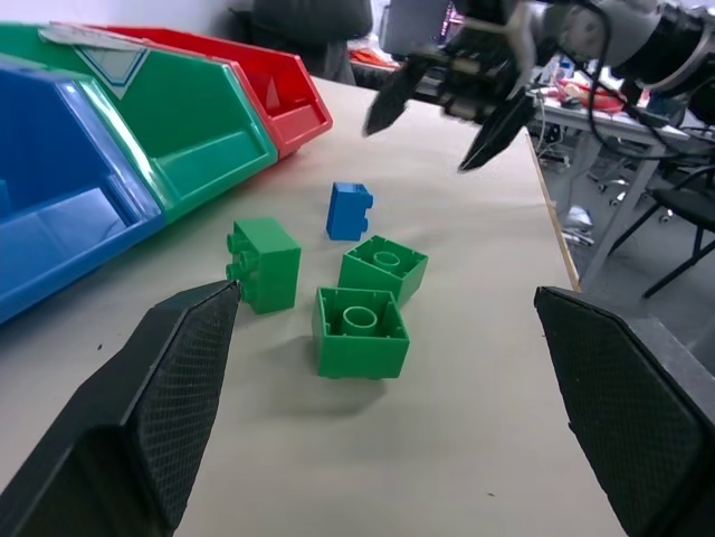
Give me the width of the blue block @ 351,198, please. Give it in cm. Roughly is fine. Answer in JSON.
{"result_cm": 2}
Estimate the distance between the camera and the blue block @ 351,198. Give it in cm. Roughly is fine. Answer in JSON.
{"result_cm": 26}
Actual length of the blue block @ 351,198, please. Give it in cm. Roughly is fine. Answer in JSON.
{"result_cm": 3}
